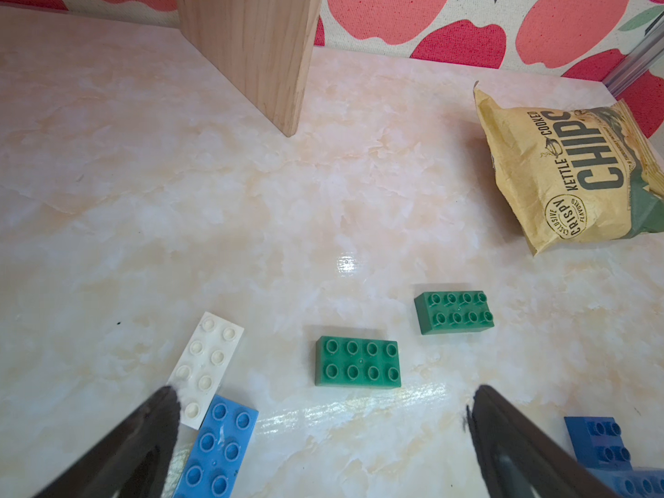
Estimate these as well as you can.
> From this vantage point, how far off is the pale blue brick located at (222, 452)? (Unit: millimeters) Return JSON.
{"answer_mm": 190}
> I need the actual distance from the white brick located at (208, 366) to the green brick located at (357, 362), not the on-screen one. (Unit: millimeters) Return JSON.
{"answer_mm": 107}
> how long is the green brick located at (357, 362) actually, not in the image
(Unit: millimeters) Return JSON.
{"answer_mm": 66}
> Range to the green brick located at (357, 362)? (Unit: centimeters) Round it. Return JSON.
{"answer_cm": 24}
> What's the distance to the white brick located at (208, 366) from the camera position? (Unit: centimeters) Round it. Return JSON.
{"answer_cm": 21}
